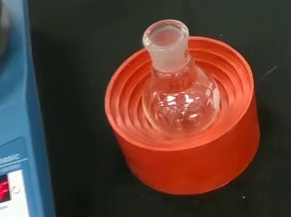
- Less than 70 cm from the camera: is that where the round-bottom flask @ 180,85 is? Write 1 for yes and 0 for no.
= 1
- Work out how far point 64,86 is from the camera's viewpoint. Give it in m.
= 0.469
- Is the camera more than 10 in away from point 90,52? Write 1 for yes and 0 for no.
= 1
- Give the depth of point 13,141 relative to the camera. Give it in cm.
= 37.1
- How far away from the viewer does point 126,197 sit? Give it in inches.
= 15.5
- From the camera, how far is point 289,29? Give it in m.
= 0.460
